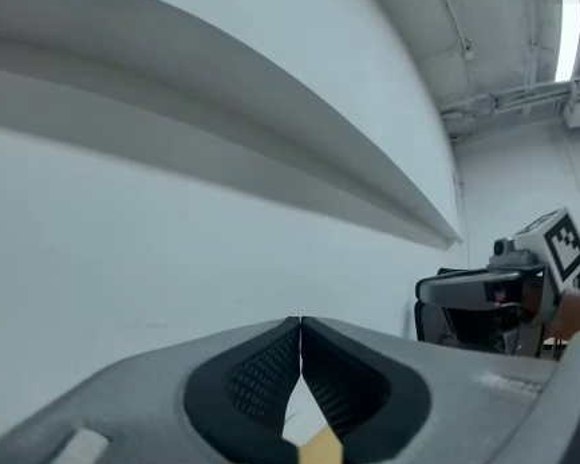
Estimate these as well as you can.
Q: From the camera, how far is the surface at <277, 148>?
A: 46.9 cm
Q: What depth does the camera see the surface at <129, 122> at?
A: 26.7 cm
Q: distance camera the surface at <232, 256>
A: 38.4 cm
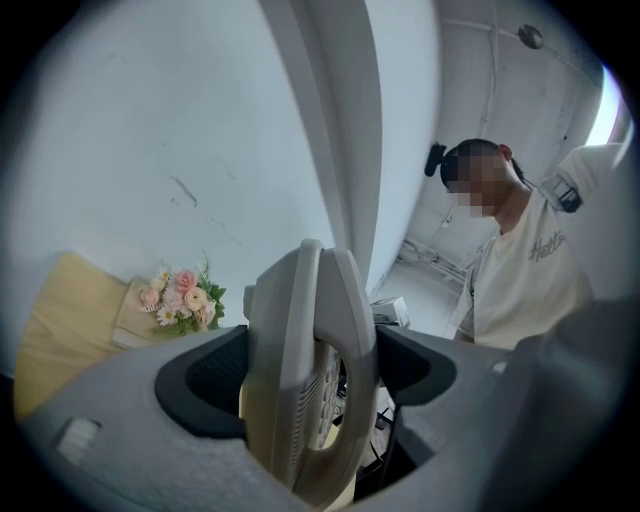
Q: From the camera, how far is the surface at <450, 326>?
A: 238.3 cm
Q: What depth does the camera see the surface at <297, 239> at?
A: 59.3 cm
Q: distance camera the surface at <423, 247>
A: 261.3 cm
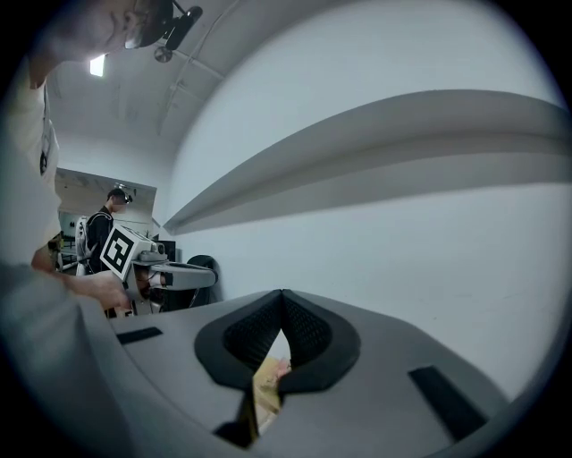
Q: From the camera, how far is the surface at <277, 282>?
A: 48.6 cm
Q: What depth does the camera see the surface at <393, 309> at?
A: 25.6 cm
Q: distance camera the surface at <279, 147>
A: 34.5 cm
